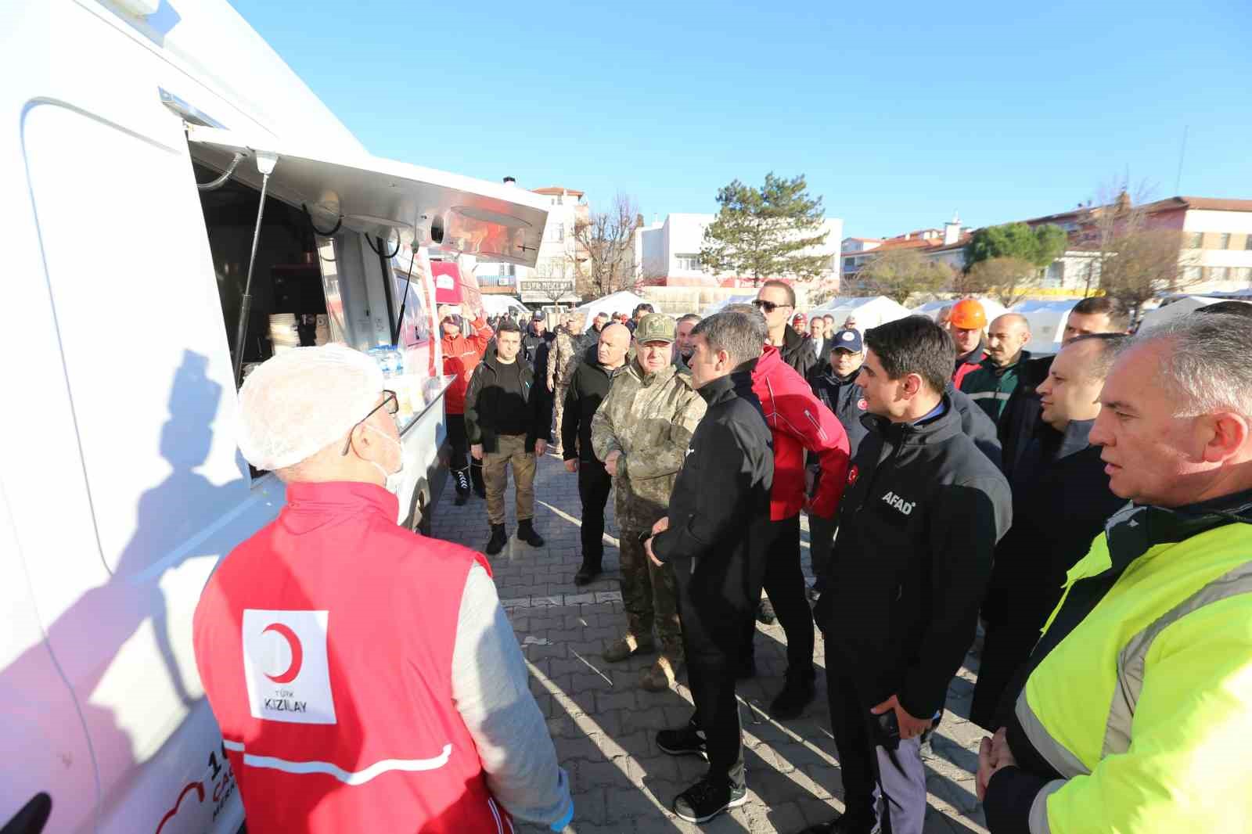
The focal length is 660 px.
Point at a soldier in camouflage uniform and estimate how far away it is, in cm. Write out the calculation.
Pixel: (648, 486)
Edge pixels: (648, 689), (651, 313)
Size in pixels = √((651 − 648)² + (689 − 313)²) = 376 px
Actual size ≈ 179.5 cm
Distance from the camera = focal length × actual size ÷ size in pixels = 660 × 179.5 ÷ 376 = 315.1 cm
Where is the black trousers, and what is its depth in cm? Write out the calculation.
Pixel: (714, 677)
Edge pixels: (688, 561), (734, 784)
Size in pixels = √((734 − 688)² + (784 − 561)²) = 228 px
Actual size ≈ 78.4 cm
Distance from the camera = focal length × actual size ÷ size in pixels = 660 × 78.4 ÷ 228 = 226.9 cm
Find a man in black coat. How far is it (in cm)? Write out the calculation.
Pixel: (717, 551)
Edge pixels: (701, 821), (732, 310)
Size in pixels = √((732 − 701)² + (821 − 310)²) = 512 px
Actual size ≈ 175.0 cm
Distance from the camera = focal length × actual size ÷ size in pixels = 660 × 175.0 ÷ 512 = 225.6 cm
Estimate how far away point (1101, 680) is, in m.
1.174
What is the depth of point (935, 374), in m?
1.922
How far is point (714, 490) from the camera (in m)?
2.142
